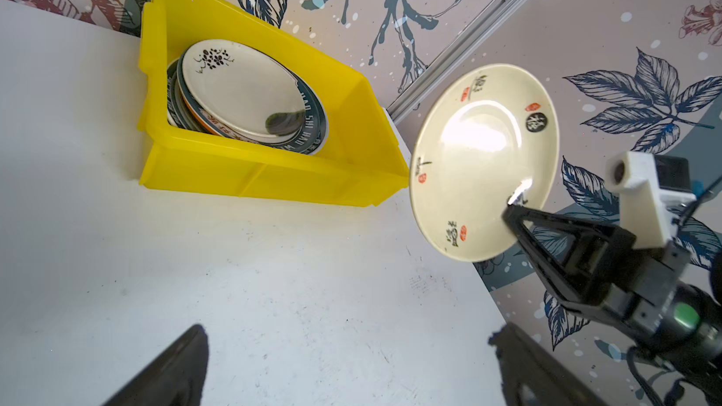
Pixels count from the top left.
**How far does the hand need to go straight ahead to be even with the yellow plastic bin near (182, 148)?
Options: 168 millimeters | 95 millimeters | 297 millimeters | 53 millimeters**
168 millimeters

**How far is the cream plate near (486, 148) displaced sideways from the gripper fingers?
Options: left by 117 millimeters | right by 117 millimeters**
right by 117 millimeters

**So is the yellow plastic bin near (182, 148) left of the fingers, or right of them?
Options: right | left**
left

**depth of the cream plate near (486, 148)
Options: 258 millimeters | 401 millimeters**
258 millimeters

